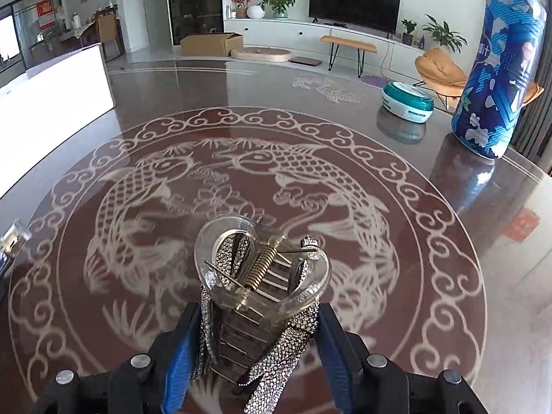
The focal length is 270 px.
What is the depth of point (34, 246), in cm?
15.5
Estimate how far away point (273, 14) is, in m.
2.035
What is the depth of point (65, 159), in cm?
22.8
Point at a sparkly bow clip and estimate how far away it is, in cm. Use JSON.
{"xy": [250, 341], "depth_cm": 9.6}
